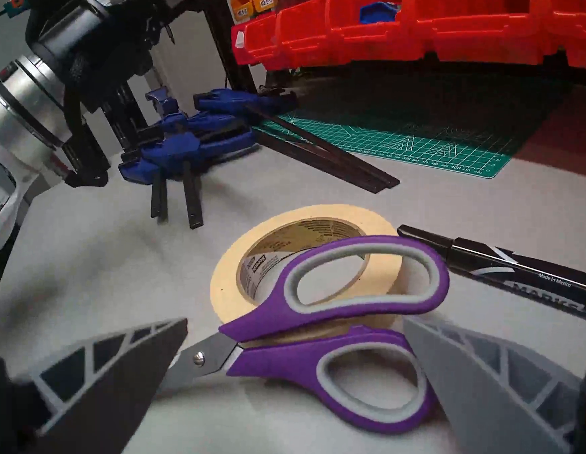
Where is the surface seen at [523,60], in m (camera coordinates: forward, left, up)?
(0.198, -0.158, 0.115)

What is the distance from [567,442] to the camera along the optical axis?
46mm

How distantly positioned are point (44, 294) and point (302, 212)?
274 mm

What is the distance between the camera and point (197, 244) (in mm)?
289

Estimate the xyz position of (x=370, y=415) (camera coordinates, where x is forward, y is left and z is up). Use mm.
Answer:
(120, -30, -73)

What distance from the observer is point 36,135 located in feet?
0.72

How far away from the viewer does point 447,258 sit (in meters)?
0.18

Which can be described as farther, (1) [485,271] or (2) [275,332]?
(1) [485,271]

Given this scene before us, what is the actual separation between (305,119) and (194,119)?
0.695 ft

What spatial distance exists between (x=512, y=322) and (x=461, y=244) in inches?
1.92

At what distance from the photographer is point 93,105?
0.807 feet

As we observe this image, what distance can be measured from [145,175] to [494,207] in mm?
431

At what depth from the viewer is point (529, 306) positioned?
14.7 cm

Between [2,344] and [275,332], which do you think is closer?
[275,332]

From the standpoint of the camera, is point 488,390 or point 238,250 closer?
point 488,390

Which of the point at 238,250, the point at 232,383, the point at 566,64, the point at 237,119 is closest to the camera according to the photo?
the point at 232,383

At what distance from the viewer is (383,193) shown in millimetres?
269

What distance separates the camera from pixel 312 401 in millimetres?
143

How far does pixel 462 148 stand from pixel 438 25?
11.5cm

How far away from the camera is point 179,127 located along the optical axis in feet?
1.65

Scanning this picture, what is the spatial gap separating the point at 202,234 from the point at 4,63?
2.18 meters

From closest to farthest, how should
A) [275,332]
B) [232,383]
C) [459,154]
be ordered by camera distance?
[275,332], [232,383], [459,154]

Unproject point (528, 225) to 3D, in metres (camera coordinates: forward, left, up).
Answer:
(0.191, -0.148, 0.001)
